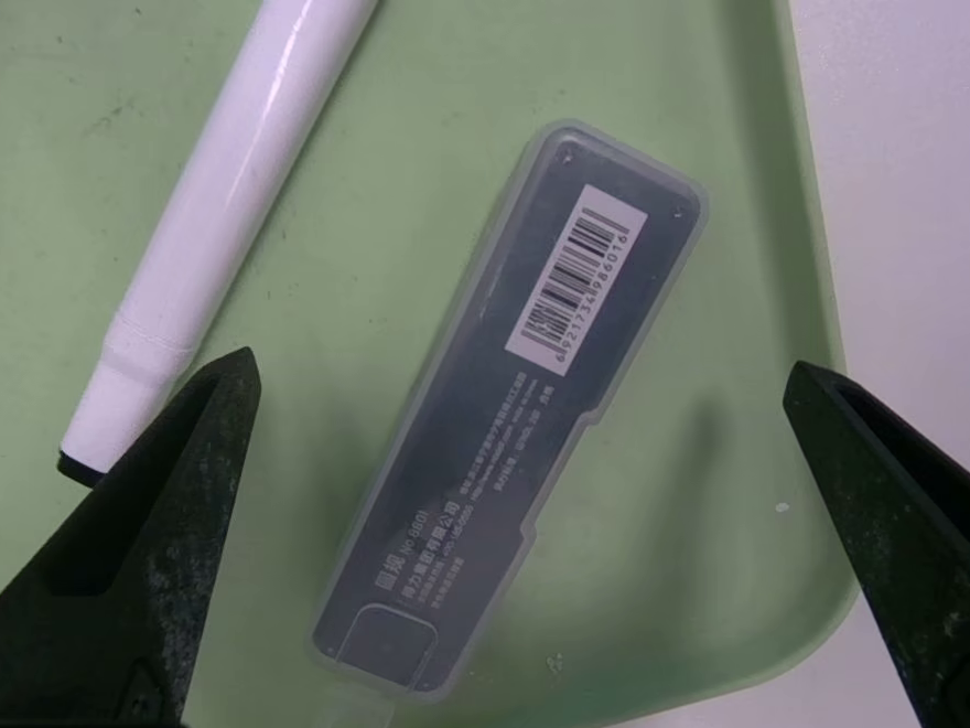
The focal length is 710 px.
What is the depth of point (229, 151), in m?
0.127
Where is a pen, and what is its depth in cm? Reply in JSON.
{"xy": [211, 210], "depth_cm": 12.9}
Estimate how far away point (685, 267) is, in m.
0.148
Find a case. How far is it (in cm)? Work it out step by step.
Pixel: (431, 498)
Edge pixels: (372, 678), (631, 152)
Size in the image = √((631 - 372)² + (678 - 152)²) = 586 px
True size ≈ 12.4 cm
Depth = focal length · true size / size in the image = 710 · 12.4 / 586 = 15.0 cm
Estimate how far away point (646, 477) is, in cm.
16.2
